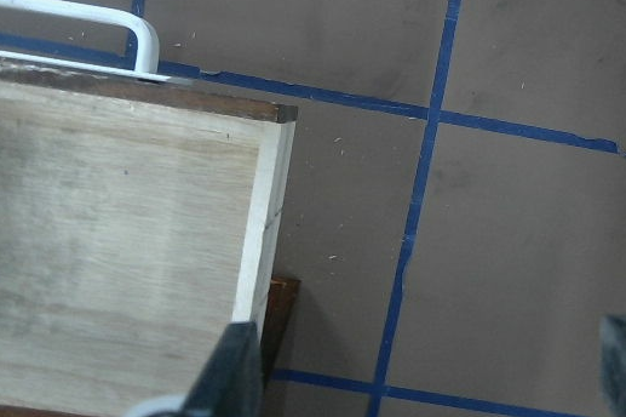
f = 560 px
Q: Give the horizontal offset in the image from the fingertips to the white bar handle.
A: Left by 137 mm
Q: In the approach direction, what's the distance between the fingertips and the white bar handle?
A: 140 mm
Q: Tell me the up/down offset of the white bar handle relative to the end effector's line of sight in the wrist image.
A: Up by 78 mm
